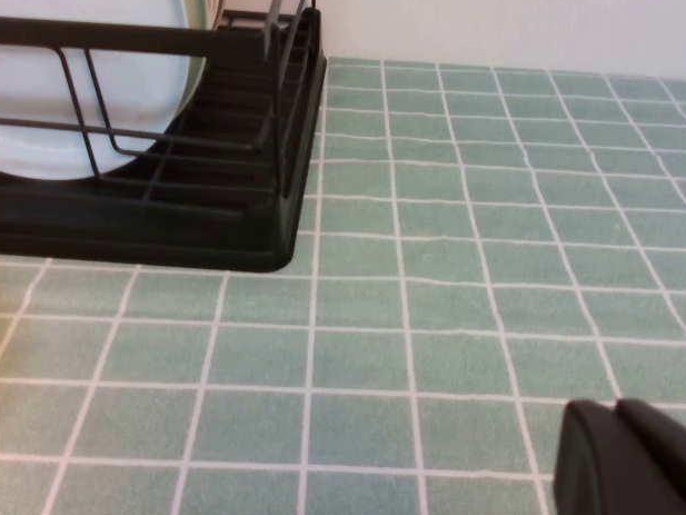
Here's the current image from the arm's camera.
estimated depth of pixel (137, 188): 35.3cm
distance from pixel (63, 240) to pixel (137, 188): 4.6cm
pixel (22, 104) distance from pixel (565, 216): 30.7cm
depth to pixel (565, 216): 40.4cm
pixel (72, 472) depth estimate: 25.7cm
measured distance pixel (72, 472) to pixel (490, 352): 18.7cm
